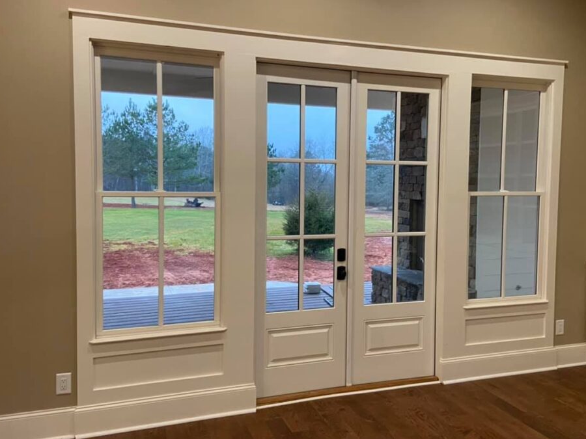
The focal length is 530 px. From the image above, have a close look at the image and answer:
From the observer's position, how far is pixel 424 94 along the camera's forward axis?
371 cm

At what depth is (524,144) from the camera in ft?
13.1

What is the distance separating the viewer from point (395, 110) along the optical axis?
367 centimetres

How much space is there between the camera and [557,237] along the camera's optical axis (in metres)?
4.06

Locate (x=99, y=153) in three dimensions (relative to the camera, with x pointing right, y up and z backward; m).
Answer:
(-1.10, 0.38, -3.05)

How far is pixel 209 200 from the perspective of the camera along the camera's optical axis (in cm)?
328

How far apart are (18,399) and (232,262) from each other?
1.38 metres

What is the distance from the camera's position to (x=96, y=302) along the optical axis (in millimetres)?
3078

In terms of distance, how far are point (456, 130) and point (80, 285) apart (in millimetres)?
2649

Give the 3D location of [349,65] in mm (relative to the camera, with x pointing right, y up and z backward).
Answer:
(370, 1011, -3436)

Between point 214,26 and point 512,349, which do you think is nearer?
point 214,26

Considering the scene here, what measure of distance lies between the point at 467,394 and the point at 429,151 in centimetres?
173

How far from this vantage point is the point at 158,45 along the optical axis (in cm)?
305

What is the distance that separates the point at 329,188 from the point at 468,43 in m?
1.46

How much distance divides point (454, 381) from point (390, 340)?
58 cm

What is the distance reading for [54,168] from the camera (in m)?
2.95

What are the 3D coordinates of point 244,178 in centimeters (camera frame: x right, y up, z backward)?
(-30, 25, -326)

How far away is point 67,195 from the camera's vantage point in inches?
117

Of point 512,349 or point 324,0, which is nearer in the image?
point 324,0

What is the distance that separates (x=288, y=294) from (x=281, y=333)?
10.3 inches
